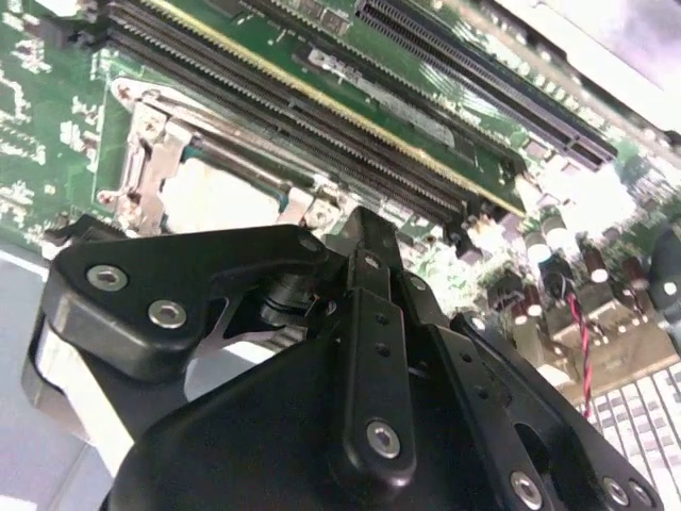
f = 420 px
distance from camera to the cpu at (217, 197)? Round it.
17 cm
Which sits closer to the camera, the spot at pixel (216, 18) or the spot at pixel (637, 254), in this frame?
The spot at pixel (216, 18)
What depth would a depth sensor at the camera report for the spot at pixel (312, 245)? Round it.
12 cm
